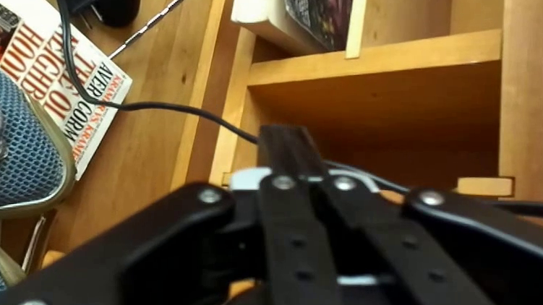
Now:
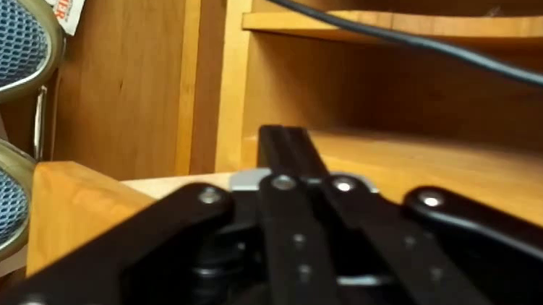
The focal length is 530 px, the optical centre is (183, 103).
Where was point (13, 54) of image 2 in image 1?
[35, 177]
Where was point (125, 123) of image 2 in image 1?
hidden
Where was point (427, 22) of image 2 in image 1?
hidden
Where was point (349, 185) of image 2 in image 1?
on the gripper
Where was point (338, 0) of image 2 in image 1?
hidden
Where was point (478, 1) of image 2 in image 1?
hidden
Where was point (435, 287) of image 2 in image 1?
on the gripper
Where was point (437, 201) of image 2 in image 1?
on the gripper
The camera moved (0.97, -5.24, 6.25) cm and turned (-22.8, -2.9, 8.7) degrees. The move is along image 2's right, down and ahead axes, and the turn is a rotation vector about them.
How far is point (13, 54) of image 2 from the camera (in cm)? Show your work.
Same point in image 1: (35, 177)
Lens distortion: small
Without the rotation = (35, 177) rotated by (22.8, 2.9, -8.7) degrees = (58, -16)
Disparity in y = -16 - 54 = -70 px
Pixels from centre = -16 - 103 = -119 px
Depth = (focal length * move down - pixels from centre * move ahead) / disparity = (530 * (-5.24) - (-119) * 6.25) / (-70) = (-2777.2 - (-743.75)) / (-70) = -2033.45 / (-70) = 29.0 cm
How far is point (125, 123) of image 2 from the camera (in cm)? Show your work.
Same point in image 1: hidden, so can't triangulate
Estimated depth: about 43.2 cm
